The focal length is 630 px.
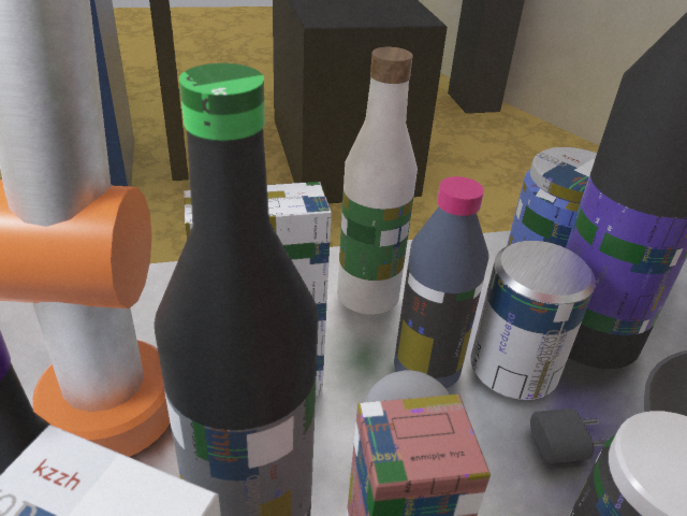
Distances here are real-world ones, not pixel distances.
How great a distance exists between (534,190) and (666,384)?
19.5cm

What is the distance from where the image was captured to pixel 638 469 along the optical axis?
1.001 feet

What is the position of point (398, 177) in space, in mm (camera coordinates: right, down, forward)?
(44, -63, 495)

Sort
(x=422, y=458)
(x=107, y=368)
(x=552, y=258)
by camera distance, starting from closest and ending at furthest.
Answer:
(x=422, y=458) → (x=107, y=368) → (x=552, y=258)

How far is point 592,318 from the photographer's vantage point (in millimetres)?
513

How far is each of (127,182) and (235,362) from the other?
89.84 inches

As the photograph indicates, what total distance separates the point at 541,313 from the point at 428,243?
0.095m

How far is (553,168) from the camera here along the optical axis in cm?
56.4

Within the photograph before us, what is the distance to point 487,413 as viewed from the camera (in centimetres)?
49.2

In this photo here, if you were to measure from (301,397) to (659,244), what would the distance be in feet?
1.010

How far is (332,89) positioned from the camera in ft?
7.200

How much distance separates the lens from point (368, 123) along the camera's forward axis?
486mm

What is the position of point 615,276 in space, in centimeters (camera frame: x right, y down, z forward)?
(21.0, 1.4, 48.3)

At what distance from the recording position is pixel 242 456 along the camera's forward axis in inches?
11.73

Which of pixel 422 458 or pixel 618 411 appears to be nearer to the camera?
pixel 422 458

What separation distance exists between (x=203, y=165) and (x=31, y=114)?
0.140m

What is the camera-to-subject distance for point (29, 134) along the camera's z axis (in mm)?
320

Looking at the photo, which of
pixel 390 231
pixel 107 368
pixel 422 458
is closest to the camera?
pixel 422 458

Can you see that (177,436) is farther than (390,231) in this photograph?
No

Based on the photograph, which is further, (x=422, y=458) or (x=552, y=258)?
(x=552, y=258)

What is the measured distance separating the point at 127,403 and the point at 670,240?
0.406m

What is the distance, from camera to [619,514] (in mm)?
308

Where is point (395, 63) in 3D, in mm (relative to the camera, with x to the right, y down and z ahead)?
(37, -140, 451)
